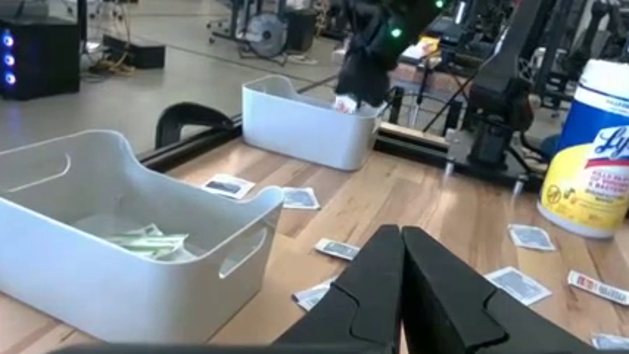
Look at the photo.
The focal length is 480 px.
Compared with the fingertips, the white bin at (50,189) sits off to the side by 264mm left.
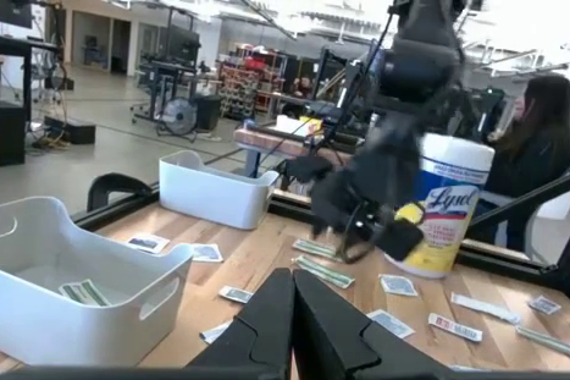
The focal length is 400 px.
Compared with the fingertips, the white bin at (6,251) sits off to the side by 265mm left.
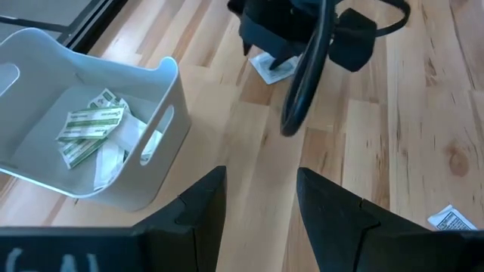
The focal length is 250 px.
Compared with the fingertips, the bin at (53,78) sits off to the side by 241mm left.
